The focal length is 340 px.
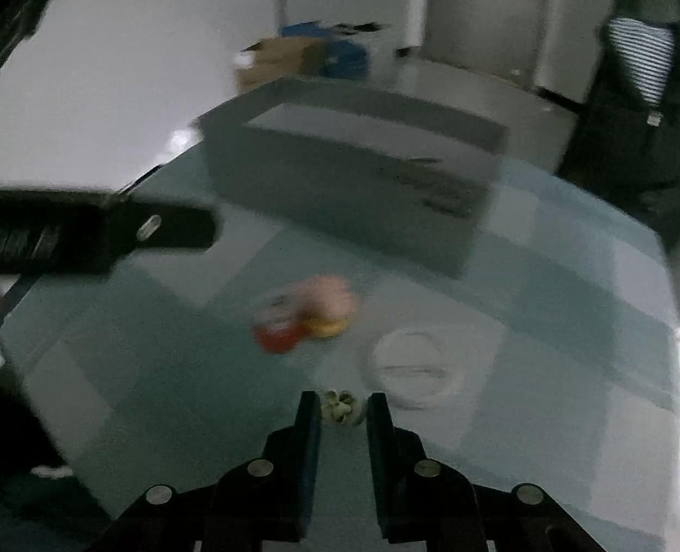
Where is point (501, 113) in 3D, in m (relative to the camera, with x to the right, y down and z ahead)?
(0.807, -0.851, 1.431)

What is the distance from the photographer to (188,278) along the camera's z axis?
0.591 feet

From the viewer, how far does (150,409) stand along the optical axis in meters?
0.129

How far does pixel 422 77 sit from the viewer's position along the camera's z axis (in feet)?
5.606

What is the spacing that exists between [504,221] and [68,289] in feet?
1.010

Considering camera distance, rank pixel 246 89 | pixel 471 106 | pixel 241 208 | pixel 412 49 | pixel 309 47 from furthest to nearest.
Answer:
pixel 412 49
pixel 471 106
pixel 246 89
pixel 309 47
pixel 241 208

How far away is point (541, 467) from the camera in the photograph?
4.33 inches

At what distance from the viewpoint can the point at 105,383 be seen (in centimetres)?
13.5

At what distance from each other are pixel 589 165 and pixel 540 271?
1.035 metres

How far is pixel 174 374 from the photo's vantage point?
0.463ft

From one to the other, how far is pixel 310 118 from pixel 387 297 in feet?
0.564

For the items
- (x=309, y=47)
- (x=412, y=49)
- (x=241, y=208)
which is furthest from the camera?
(x=412, y=49)

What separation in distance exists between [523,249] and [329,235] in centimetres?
12.7

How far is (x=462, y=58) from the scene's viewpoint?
1.936m

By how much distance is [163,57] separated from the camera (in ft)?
2.498

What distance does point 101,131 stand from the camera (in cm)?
72.3

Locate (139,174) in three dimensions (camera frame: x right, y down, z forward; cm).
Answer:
(-63.6, -34.2, 90.7)

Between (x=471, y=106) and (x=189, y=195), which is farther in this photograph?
(x=471, y=106)

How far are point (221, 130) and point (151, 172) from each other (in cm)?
94.4

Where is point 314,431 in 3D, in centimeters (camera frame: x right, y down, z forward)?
(-0.8, 4.5, 9.1)

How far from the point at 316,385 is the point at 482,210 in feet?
0.358

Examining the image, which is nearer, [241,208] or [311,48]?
[241,208]

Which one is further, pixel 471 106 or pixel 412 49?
pixel 412 49
